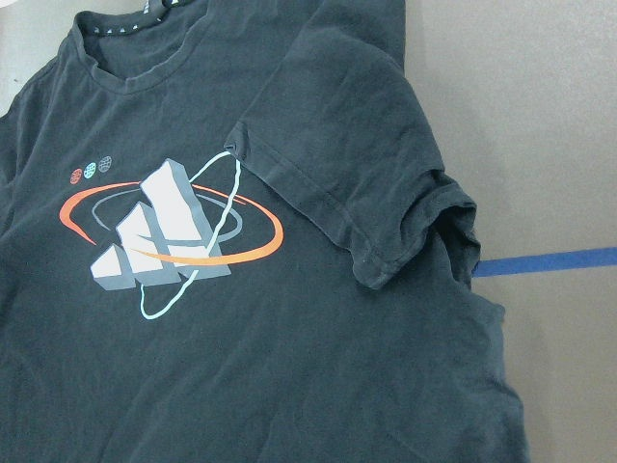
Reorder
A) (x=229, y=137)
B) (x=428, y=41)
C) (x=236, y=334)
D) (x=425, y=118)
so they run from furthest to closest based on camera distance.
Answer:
(x=229, y=137) → (x=236, y=334) → (x=428, y=41) → (x=425, y=118)

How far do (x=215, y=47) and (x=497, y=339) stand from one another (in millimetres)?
327

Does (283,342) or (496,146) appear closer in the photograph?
(496,146)

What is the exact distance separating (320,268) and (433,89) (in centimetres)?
14.7

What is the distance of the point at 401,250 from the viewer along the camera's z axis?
0.273 metres

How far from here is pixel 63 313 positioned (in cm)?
44.5

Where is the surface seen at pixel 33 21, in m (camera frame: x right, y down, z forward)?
(-0.338, -0.255, 0.541)

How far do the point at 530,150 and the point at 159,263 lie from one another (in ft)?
1.002

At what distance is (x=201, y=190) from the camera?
15.15 inches

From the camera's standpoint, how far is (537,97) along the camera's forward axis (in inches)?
10.79

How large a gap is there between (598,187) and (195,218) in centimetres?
29.4

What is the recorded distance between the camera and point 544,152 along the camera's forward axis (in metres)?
0.268

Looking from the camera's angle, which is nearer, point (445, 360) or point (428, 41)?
point (445, 360)

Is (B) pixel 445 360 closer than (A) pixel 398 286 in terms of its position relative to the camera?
Yes

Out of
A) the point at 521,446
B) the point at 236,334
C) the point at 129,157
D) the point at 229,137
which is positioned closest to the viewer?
the point at 521,446

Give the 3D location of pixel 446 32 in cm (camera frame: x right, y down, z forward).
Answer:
(9.4, -13.6, 30.5)

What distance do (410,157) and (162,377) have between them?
0.269 metres

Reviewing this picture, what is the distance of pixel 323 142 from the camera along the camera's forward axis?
1.075 ft

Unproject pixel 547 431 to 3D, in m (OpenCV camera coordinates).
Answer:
(0.133, 0.113, 0.249)

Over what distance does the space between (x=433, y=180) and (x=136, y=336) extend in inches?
11.37

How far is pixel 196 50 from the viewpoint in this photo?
0.405 m

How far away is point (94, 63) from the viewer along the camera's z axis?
465mm

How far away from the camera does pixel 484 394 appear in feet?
0.831
